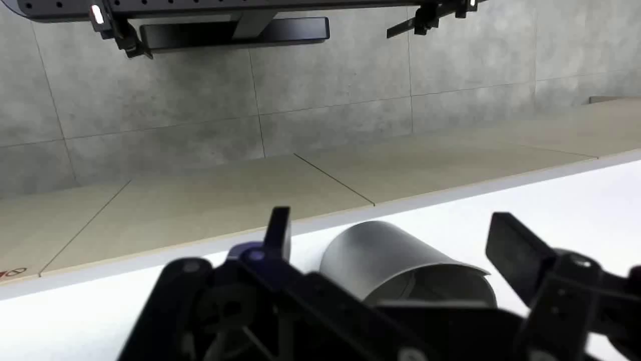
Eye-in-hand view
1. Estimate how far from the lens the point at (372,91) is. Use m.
1.394 m
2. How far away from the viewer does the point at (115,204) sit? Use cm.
79.4 cm
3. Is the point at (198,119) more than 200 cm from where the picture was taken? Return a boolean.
false
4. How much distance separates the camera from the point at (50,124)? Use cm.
111.2 cm
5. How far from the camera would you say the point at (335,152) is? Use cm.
110.8 cm
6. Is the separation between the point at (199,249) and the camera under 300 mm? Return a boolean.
false
